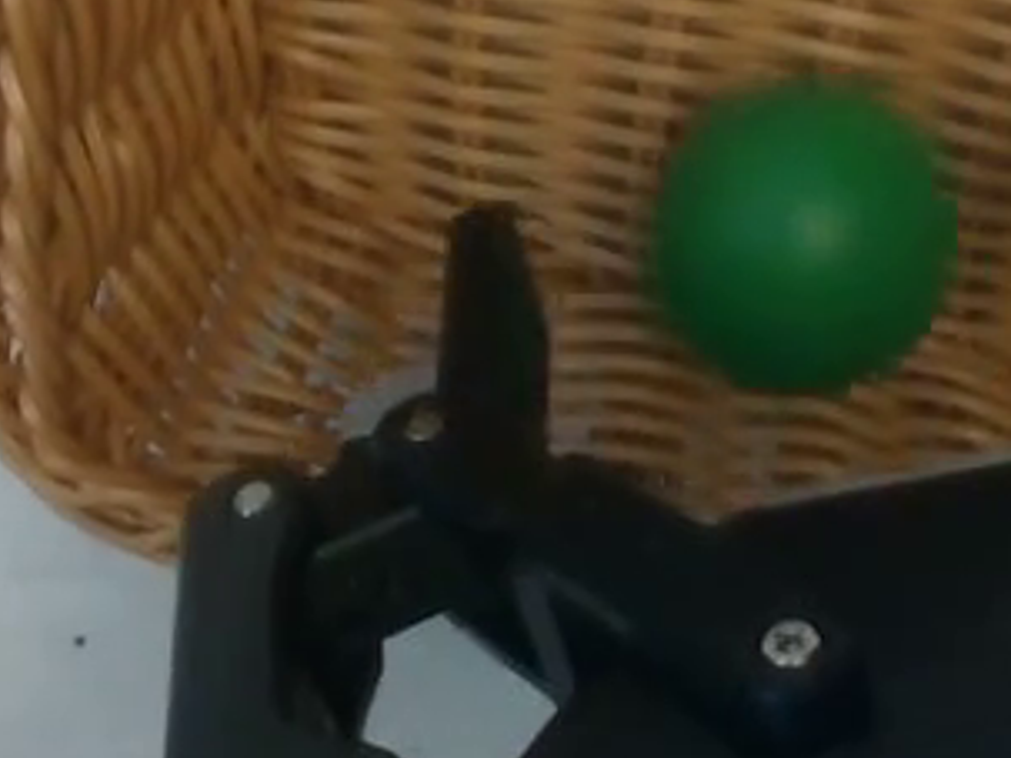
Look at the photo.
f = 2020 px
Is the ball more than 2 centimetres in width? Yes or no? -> Yes
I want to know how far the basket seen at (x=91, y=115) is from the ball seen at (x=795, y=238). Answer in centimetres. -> Roughly 9.6 centimetres
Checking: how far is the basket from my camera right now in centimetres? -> Roughly 26.8 centimetres
